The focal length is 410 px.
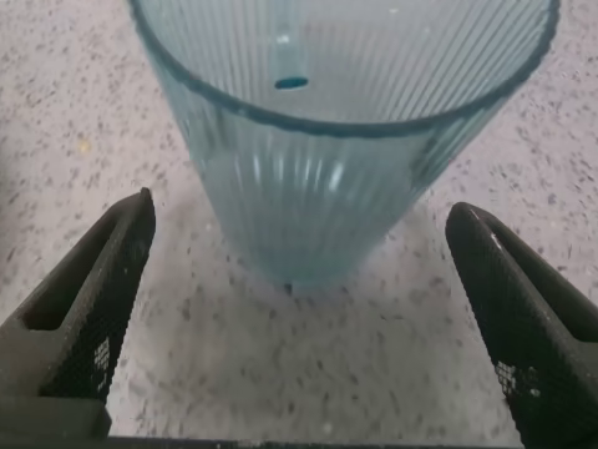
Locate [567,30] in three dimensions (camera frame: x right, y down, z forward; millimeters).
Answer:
(148, -107, 236)

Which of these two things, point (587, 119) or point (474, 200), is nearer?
point (474, 200)

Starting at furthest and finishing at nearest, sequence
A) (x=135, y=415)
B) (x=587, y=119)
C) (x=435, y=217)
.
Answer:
(x=587, y=119), (x=435, y=217), (x=135, y=415)

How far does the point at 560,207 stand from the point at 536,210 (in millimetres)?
11

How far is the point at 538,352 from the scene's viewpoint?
8.5cm

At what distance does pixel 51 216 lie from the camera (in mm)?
167

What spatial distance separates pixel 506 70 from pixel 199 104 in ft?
0.204

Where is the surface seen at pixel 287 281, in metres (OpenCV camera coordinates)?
(-0.005, 0.022, 0.160)

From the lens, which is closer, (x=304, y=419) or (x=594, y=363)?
(x=594, y=363)

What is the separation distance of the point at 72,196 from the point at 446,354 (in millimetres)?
168

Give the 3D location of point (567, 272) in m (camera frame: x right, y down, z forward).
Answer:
(0.112, 0.020, 0.177)

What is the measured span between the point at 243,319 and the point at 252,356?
14 mm

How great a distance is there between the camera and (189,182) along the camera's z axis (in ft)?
0.586

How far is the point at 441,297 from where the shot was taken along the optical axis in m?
0.165

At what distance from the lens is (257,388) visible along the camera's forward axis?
0.145 meters

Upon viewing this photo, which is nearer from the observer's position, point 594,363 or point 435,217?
point 594,363

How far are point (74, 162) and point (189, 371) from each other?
0.359 feet

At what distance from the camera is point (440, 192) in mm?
186

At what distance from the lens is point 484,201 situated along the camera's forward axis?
0.185m

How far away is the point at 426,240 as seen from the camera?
0.175 meters

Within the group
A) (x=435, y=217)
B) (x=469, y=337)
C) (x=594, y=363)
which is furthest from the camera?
(x=435, y=217)

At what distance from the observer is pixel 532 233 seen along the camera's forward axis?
7.11 inches

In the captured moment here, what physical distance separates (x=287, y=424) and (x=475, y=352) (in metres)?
0.076
